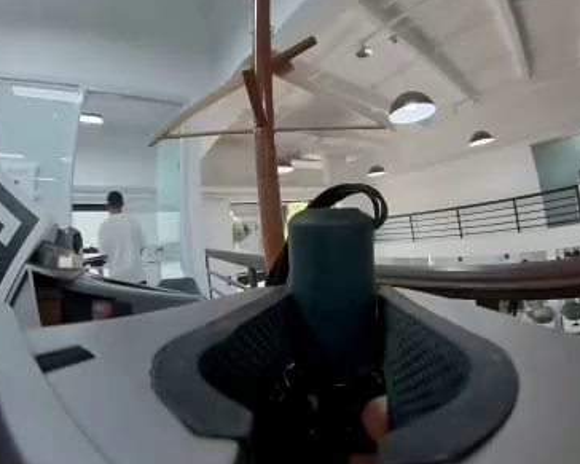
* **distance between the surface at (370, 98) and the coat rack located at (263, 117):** 4.90 m
